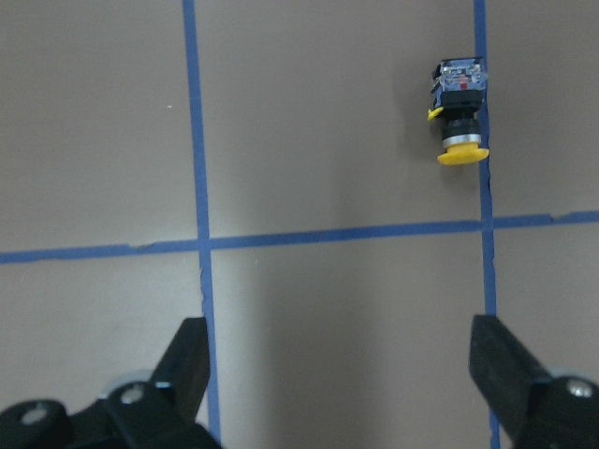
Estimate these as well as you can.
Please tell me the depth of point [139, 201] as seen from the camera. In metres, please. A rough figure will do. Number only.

0.35

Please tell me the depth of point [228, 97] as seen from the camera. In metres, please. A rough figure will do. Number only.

0.35

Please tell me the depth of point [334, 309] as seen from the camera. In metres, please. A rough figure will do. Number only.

0.34

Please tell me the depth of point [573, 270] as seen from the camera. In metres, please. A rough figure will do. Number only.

0.35

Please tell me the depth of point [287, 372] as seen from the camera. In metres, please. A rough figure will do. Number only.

0.34

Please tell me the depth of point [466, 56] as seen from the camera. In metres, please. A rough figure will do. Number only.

0.36

